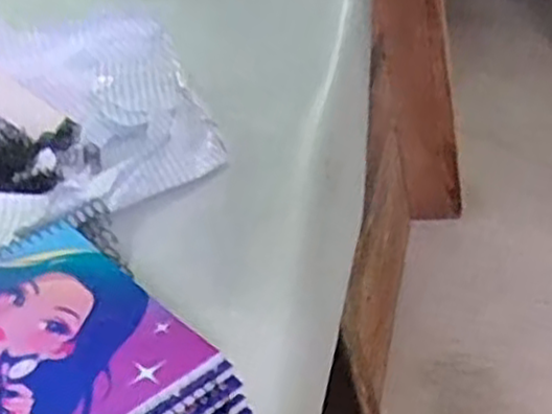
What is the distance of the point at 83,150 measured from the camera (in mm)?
643

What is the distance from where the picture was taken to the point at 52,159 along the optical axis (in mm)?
616

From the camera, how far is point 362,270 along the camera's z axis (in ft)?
4.867

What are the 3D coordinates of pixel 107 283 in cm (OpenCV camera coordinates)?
(-9.1, 4.3, 43.5)

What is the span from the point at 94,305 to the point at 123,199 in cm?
11.3

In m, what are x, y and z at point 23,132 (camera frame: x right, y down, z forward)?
(-0.202, -0.057, 0.664)

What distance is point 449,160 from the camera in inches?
72.09

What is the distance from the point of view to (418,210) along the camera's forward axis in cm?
182.2

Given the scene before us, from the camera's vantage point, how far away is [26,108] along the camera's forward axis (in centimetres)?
66.4

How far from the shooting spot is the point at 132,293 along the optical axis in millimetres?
428

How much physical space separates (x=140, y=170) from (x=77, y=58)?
0.199 meters

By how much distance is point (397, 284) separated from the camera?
5.196ft

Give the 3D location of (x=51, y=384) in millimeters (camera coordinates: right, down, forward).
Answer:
(-108, 86, 380)

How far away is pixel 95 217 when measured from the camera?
50.2 centimetres
